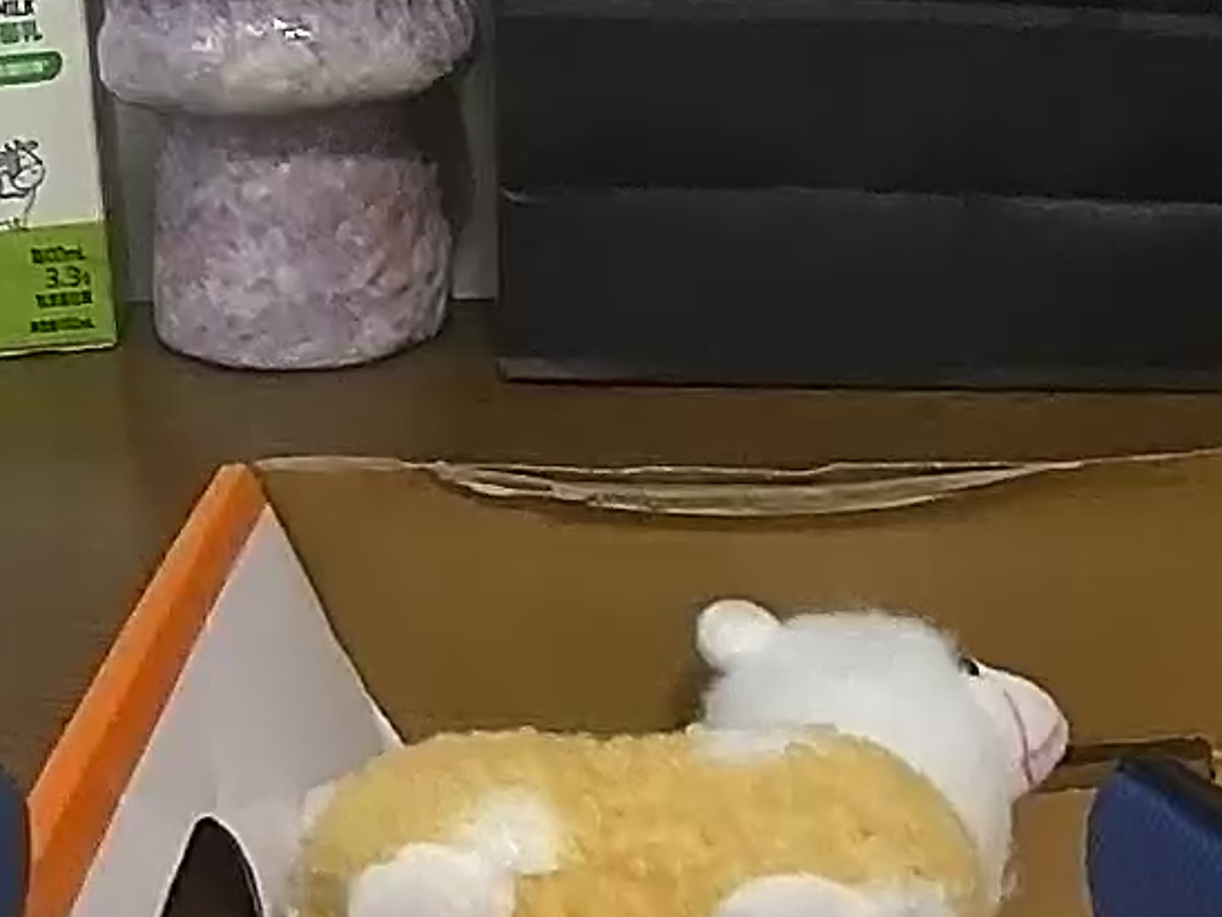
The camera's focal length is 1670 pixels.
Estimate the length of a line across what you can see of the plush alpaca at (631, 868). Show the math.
Actual span ≈ 10.1 cm
Edges: (298, 865), (1004, 872)
Span in pixels = sqrt((1004 - 298)^2 + (872 - 865)^2) = 706 px
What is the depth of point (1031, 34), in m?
0.511
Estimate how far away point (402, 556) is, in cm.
31.3
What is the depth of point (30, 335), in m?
0.598
